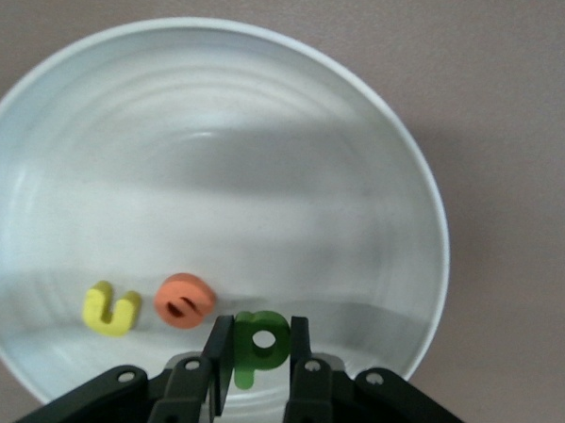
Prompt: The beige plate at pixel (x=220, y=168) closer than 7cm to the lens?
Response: No

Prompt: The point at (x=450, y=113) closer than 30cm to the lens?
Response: Yes

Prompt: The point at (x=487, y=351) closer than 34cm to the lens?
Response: Yes

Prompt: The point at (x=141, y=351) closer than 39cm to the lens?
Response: Yes

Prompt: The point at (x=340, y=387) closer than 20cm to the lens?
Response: Yes

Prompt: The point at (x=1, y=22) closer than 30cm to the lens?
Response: Yes

